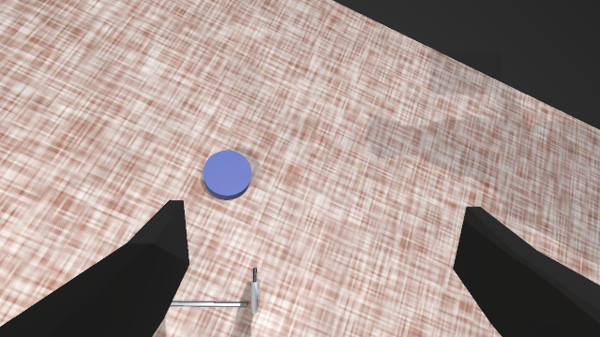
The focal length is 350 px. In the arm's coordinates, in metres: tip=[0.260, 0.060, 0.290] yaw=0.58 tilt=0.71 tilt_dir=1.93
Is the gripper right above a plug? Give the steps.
Plug: at (254, 292)
Going straight down, the gripper lands at: (251, 272)
Error right in the picture ≈ 0.003 m
Error up in the picture ≈ -0.019 m
Picture right, in the arm's axes = (cos(yaw), sin(yaw)) = (cos(0.58), sin(0.58)) = (0.836, 0.548)
Picture up, in the arm's axes = (-sin(yaw), cos(yaw)) = (-0.548, 0.836)
Move = error right * picture right + error up * picture up = 0.003 * (0.836, 0.548) + (-0.019) * (-0.548, 0.836) = (0.013, -0.014) m
New position = tip + move = (0.260, 0.060) + (0.013, -0.014) = (0.273, 0.046) m
Length of the move = sqrt(0.013^2 + (-0.014)^2) = 0.019 m
Lined up (within 0.02 m)? 0.019 < 0.02, so yes
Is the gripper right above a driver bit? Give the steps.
Driver bit: at (208, 304)
Going straight down, the gripper lands at: (251, 272)
Error right in the picture ≈ -0.039 m
Error up in the picture ≈ -0.031 m
Picture right, in the arm's axes = (cos(yaw), sin(yaw)) = (cos(0.58), sin(0.58)) = (0.836, 0.548)
Picture up, in the arm's axes = (-sin(yaw), cos(yaw)) = (-0.548, 0.836)
Move = error right * picture right + error up * picture up = -0.039 * (0.836, 0.548) + (-0.031) * (-0.548, 0.836) = (-0.016, -0.047) m
New position = tip + move = (0.260, 0.060) + (-0.016, -0.047) = (0.244, 0.013) m
Length of the move = sqrt((-0.016)^2 + (-0.047)^2) = 0.050 m
Lined up (within 0.02 m)? 0.050 >= 0.02, so no
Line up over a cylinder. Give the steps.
Cylinder: at (227, 175)
Going straight down, the gripper lands at: (251, 272)
Error right in the picture ≈ -0.031 m
Error up in the picture ≈ 0.095 m
Picture right, in the arm's axes = (cos(yaw), sin(yaw)) = (cos(0.58), sin(0.58)) = (0.836, 0.548)
Picture up, in the arm's axes = (-sin(yaw), cos(yaw)) = (-0.548, 0.836)
Move = error right * picture right + error up * picture up = -0.031 * (0.836, 0.548) + 0.095 * (-0.548, 0.836) = (-0.078, 0.062) m
New position = tip + move = (0.260, 0.060) + (-0.078, 0.062) = (0.182, 0.122) m
Length of the move = sqrt((-0.078)^2 + 0.062^2) = 0.100 m
Lined up to begin with (within 0.02 m)? 0.100 >= 0.02, so no
